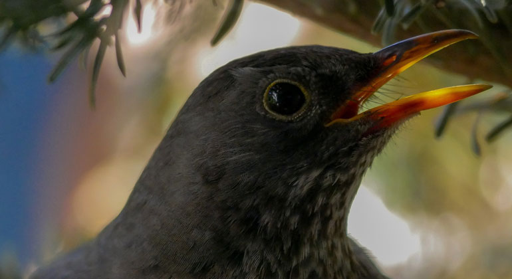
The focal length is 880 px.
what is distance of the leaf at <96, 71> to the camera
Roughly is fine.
~17 centimeters
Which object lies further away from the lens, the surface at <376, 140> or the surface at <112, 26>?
The surface at <376, 140>
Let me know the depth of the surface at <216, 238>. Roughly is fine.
~20 centimeters
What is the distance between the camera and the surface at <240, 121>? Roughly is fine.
~20 centimeters
